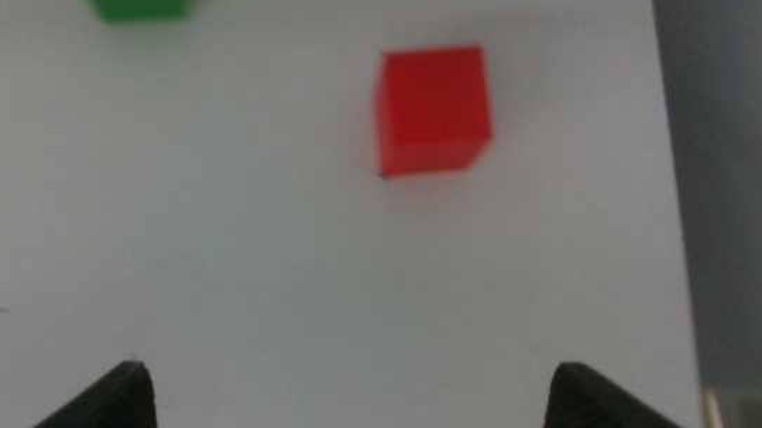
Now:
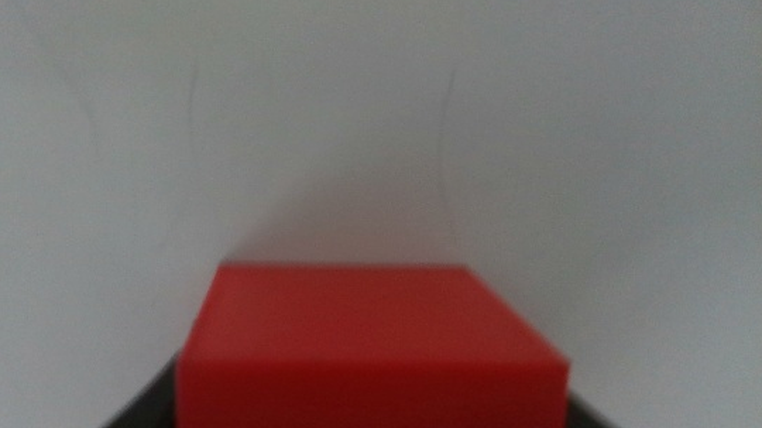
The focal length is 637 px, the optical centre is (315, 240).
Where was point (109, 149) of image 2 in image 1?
[346, 52]
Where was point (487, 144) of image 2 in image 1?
[475, 44]
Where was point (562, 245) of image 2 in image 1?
[509, 76]
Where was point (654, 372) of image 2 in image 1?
[557, 123]
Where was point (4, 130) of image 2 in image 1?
[312, 49]
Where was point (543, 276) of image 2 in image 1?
[505, 88]
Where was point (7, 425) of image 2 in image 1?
[310, 153]
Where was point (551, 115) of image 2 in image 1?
[496, 33]
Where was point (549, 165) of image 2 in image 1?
[499, 50]
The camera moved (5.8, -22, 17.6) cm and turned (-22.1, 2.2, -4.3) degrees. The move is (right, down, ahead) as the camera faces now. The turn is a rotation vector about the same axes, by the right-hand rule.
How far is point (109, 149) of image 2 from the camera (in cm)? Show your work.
In image 1: (346, 52)
Lens distortion: small
Without the rotation = (346, 52) rotated by (22.1, -2.2, 4.3) degrees = (353, -264)
Shift in y = -264 - 149 = -413 px
Pixels from centre = -264 - 240 = -504 px
Depth = (focal length * move down - pixels from centre * move ahead) / shift = (637 * (-22) - (-504) * 17.6) / (-413) = (-14014 - (-8870.4)) / (-413) = -5143.6 / (-413) = 12.5 cm
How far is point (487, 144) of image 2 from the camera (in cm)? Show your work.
In image 1: (475, 44)
Lens distortion: small
Without the rotation = (475, 44) rotated by (22.1, -2.2, 4.3) degrees = (510, -259)
Shift in y = -259 - 144 = -403 px
Pixels from centre = -259 - 240 = -499 px
Depth = (focal length * move down - pixels from centre * move ahead) / shift = (637 * (-22) - (-499) * 17.6) / (-403) = (-14014 - (-8782.4)) / (-403) = -5231.6 / (-403) = 13.0 cm
